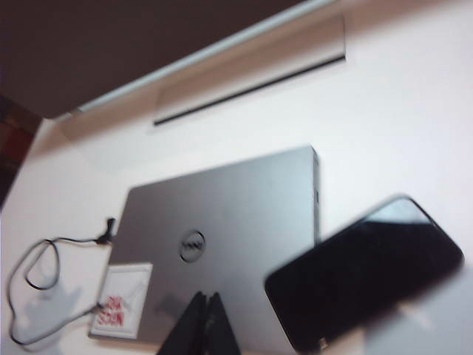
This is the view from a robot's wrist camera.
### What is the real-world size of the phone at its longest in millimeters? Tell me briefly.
Somewhere around 162 millimetres.

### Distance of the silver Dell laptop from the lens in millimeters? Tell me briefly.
Maybe 418 millimetres.

